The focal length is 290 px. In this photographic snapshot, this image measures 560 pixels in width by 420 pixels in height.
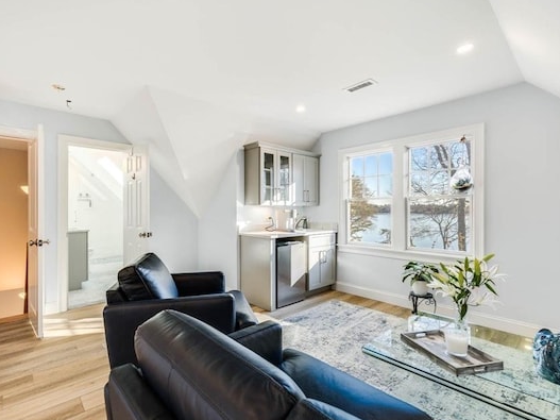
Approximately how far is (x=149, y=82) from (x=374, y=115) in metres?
2.70

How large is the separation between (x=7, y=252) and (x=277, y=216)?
15.0 feet

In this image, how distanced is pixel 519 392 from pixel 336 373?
85 cm

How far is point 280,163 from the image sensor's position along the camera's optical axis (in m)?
4.14

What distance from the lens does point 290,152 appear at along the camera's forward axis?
4251mm

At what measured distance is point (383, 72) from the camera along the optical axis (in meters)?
2.67

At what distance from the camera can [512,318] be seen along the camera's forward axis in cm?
307

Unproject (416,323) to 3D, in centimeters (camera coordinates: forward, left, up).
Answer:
(219, -98, -83)

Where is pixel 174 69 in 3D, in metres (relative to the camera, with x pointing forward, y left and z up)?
(2.46, 0.91, 1.20)

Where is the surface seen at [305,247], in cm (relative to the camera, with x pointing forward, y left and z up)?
(396, -33, -50)

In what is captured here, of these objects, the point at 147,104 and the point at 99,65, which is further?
the point at 147,104

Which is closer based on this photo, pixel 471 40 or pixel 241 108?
pixel 471 40

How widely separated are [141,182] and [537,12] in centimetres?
369

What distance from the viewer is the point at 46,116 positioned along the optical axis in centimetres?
322

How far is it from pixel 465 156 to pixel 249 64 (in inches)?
103

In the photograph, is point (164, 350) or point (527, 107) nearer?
point (164, 350)

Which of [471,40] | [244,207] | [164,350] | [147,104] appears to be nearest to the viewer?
[164,350]

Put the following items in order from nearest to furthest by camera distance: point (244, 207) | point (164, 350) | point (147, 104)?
point (164, 350)
point (147, 104)
point (244, 207)

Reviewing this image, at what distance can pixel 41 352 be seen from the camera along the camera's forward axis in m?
2.39

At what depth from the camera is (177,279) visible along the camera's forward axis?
2.45m

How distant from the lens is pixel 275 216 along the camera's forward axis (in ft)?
14.7

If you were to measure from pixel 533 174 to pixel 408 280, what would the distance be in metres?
1.65

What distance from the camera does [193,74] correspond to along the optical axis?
2564 millimetres
